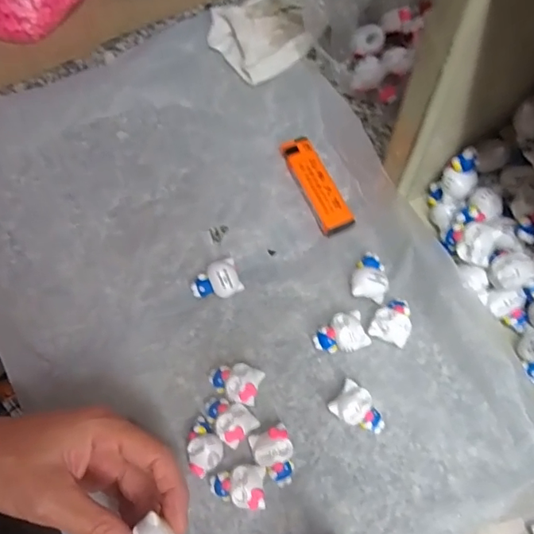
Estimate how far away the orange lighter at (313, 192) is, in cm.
37.2
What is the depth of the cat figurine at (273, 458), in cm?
31.6
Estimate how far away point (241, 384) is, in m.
0.323
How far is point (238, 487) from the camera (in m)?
0.302
